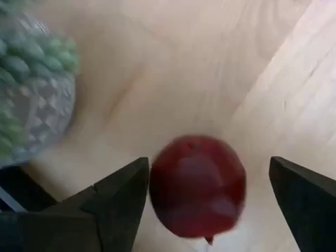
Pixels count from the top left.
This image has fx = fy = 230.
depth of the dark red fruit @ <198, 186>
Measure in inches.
About 3.7 inches.

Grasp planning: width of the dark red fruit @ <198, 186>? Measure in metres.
About 0.044 metres.

